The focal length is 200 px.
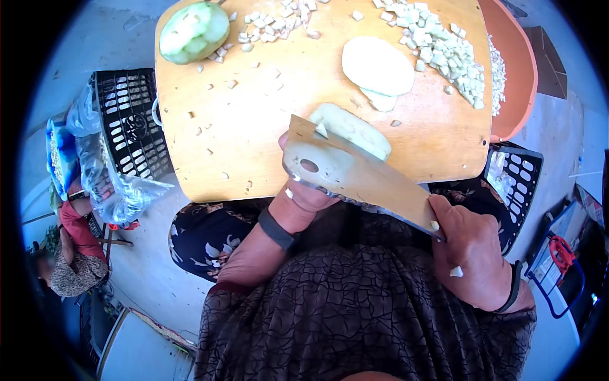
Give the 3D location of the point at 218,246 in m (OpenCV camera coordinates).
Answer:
(-0.156, 0.079, 0.262)

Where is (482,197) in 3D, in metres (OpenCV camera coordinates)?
(0.274, 0.006, 0.246)

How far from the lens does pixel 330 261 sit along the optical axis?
23.9cm

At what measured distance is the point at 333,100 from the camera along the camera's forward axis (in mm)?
245

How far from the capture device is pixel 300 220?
10.05 inches

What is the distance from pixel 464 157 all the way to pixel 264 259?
379mm

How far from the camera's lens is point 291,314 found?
18.0 centimetres

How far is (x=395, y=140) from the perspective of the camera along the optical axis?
0.275 meters

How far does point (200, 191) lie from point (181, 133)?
4.32 inches

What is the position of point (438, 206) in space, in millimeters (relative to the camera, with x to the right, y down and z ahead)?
(117, 12, 169)

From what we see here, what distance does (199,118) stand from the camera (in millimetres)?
245

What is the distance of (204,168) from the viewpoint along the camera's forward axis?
28.7cm

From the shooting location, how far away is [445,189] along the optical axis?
1.068 feet

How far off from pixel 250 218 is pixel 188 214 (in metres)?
0.112

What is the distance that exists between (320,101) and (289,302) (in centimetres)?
25.7

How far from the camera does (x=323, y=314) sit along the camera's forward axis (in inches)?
6.81
